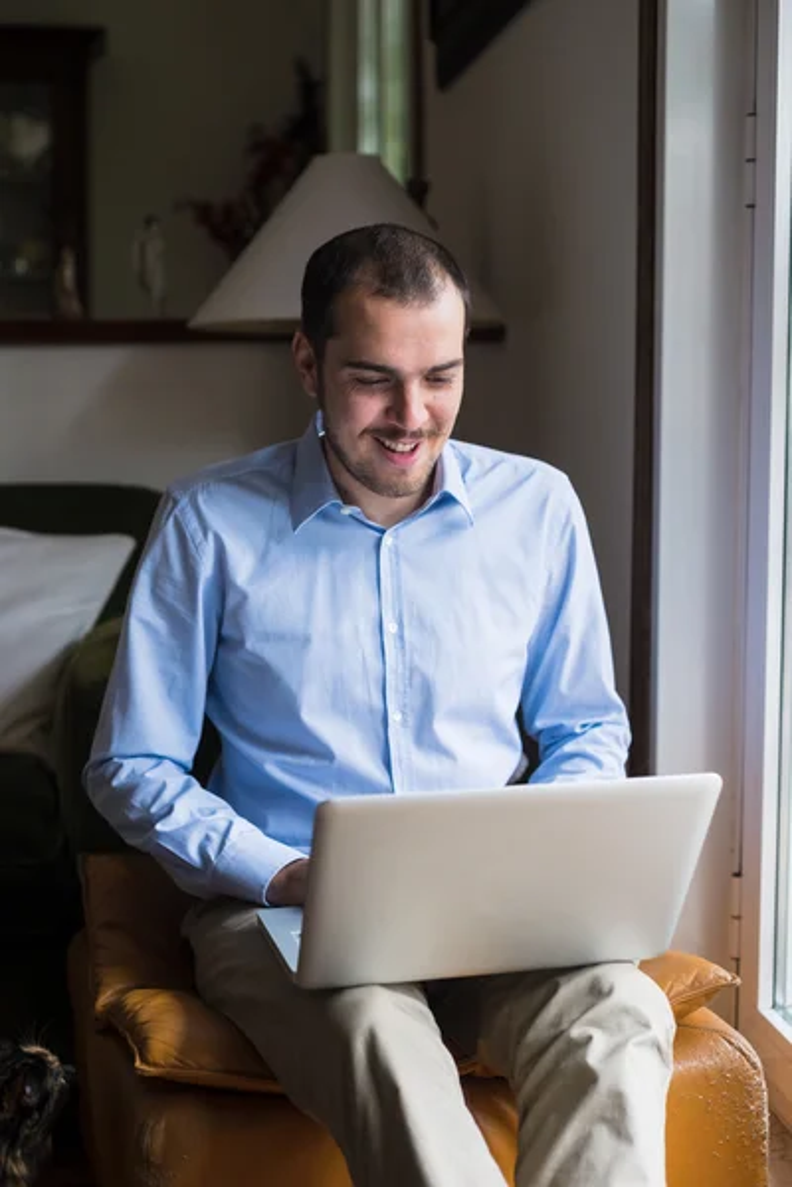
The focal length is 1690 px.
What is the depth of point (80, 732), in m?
2.15
